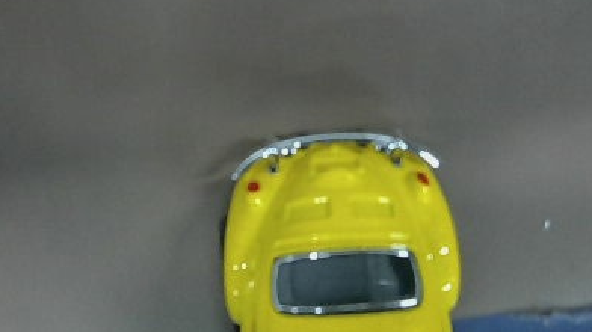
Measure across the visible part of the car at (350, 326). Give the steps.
True size: about 4.1 cm
Opposite edges: (237, 326), (450, 326)
Apparent size = 450 - 237 = 213 px
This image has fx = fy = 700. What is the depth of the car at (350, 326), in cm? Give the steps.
Distance from the camera = focal length * true size / apparent size = 700 * 4.1 / 213 = 13.5 cm
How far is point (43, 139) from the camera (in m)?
0.142
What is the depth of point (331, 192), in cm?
13.7
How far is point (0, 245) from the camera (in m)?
0.150
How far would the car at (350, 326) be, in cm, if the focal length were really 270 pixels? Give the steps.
Distance from the camera = focal length * true size / apparent size = 270 * 4.1 / 213 = 5.2 cm
